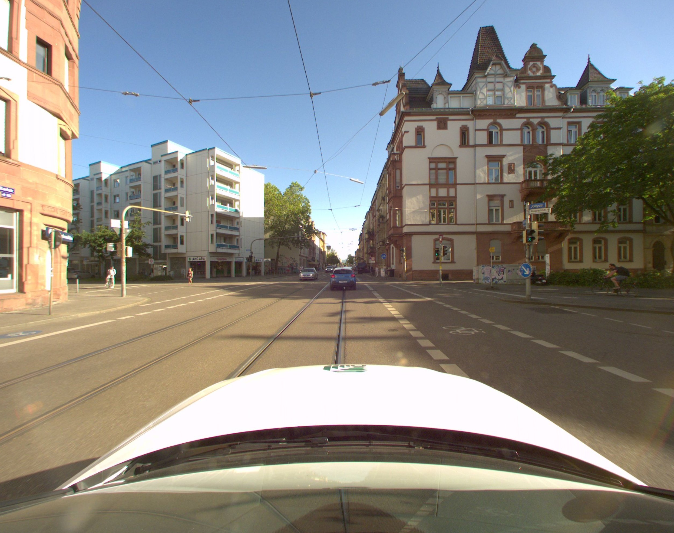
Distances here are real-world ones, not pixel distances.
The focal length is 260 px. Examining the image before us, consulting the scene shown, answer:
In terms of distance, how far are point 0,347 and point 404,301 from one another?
36.2 ft

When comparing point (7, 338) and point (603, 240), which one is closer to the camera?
point (7, 338)

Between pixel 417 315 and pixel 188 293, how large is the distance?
14353 millimetres

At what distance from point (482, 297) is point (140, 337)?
13.1 metres

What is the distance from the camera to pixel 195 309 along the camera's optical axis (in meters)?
9.86

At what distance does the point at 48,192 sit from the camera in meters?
10.2

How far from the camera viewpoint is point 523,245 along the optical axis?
25.8 metres

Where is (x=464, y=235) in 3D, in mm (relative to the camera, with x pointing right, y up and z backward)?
(12830, 3056, -26149)

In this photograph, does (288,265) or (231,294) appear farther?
(288,265)

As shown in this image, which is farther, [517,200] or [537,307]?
[517,200]

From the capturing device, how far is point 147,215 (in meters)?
42.4

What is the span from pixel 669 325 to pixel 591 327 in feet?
7.35

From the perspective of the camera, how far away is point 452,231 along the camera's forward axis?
26.0 meters

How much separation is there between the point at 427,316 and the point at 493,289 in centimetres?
1323

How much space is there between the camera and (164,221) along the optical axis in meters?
39.7

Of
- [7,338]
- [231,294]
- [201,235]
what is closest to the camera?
[7,338]

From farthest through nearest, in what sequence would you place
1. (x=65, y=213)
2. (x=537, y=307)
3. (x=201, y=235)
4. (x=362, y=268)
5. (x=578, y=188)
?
(x=362, y=268), (x=201, y=235), (x=578, y=188), (x=65, y=213), (x=537, y=307)

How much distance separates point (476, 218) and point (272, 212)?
36942mm

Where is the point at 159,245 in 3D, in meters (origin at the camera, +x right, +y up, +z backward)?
(-27.78, 3.29, -41.63)

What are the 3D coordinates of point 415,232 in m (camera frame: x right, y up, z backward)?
(7.83, 3.35, -26.20)

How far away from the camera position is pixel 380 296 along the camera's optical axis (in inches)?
513

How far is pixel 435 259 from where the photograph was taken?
26.3 meters

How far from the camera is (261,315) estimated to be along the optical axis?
8.36 metres
